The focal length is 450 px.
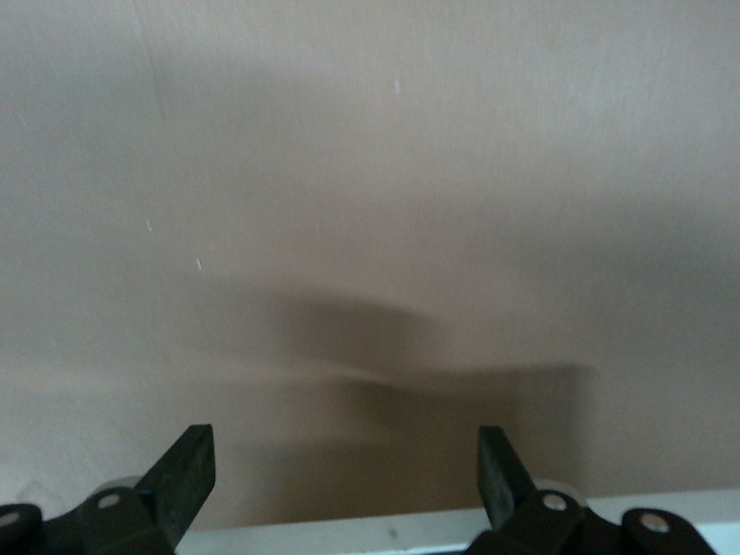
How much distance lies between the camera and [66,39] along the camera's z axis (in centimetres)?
16.3

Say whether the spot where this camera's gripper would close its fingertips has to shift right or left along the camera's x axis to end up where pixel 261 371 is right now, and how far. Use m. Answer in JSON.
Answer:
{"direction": "left", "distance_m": 0.043}

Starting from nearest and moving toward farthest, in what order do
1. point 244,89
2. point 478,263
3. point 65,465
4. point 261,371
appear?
point 244,89, point 478,263, point 261,371, point 65,465

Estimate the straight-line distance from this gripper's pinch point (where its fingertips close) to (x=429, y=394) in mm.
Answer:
64

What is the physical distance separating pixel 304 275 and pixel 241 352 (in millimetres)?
50

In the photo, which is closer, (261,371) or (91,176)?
(91,176)

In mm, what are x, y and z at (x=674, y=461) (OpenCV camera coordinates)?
(155, 92, 229)

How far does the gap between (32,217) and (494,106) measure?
0.194 metres

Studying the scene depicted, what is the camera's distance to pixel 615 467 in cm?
23.1

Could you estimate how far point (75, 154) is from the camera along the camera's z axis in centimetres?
17.8

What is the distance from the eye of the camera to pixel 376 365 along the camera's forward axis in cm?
21.1

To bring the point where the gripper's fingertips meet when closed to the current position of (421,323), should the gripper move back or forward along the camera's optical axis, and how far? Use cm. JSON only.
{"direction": "forward", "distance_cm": 3.8}

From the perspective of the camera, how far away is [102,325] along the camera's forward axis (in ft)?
0.674

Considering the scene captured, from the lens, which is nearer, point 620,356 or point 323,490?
point 620,356

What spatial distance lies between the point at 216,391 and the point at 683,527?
188 mm

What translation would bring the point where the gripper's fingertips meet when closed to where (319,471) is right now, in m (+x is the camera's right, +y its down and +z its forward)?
(-0.018, 0.037, 0.071)

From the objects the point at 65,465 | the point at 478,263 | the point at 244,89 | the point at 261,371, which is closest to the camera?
the point at 244,89

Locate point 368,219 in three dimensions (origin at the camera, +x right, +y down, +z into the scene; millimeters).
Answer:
(-2, -26, 185)

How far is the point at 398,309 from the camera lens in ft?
0.655

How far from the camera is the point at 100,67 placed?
166 millimetres

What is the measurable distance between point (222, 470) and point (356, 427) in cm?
7.7

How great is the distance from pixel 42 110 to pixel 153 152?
4.4 cm

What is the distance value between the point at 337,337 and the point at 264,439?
7.1cm

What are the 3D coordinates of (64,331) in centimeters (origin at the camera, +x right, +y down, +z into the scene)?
(-14.4, 2.3, 20.7)

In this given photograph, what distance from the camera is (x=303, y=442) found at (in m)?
0.228

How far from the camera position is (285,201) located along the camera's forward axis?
18.3 cm

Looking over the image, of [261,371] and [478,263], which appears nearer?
[478,263]
